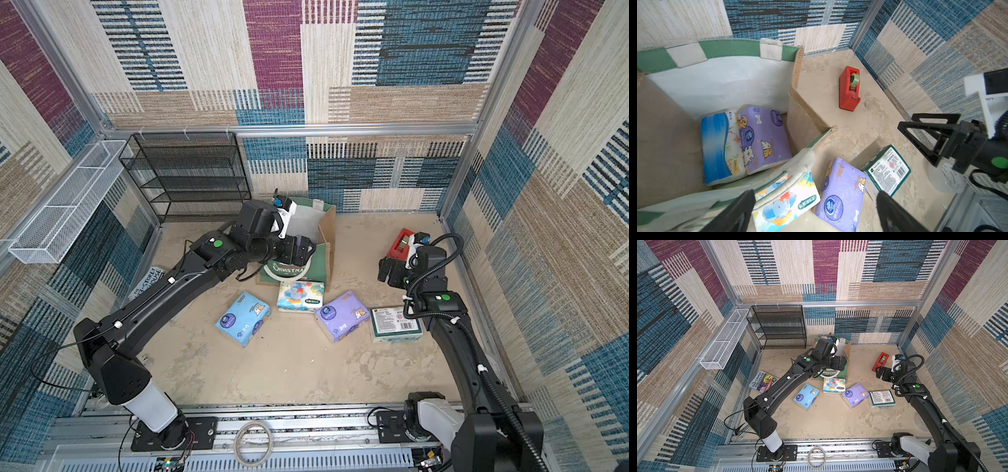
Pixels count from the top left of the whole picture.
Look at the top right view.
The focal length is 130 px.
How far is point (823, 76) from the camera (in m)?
0.514
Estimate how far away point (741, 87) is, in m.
0.285
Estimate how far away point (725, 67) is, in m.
0.237
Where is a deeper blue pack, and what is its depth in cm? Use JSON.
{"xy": [717, 148], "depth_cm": 26.4}
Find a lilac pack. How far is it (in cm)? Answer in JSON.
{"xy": [763, 136], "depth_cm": 28.5}
